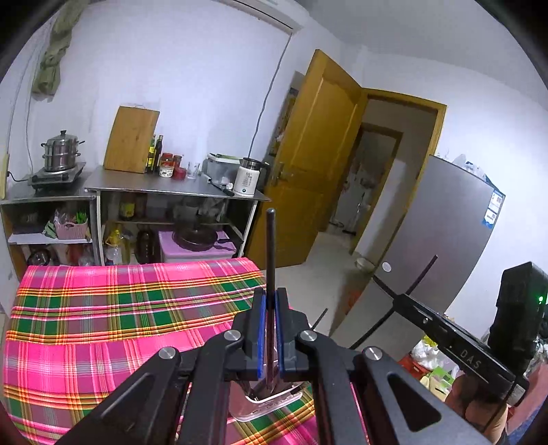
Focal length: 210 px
The point at (x=190, y=283) has a depth from the camera of 0.53 m.
The point at (x=395, y=343) has a depth from the camera of 0.96 m.
The point at (x=222, y=177) has a depth from the camera of 1.43 m.
The point at (x=385, y=156) has a depth from the camera of 2.89 m.
The point at (x=285, y=86) has a depth from the camera of 1.47 m.
